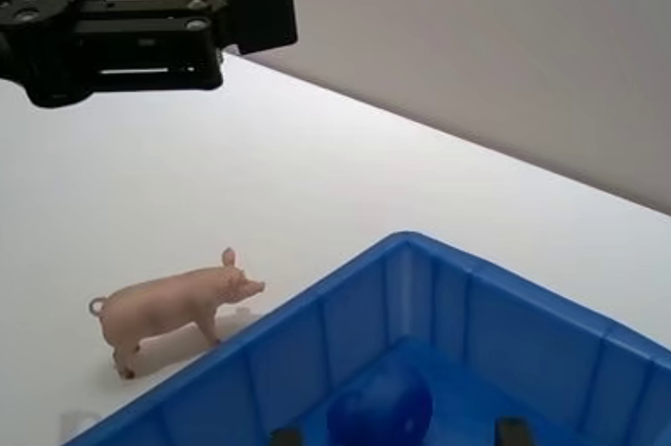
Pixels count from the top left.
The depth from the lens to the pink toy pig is 36.4 cm.
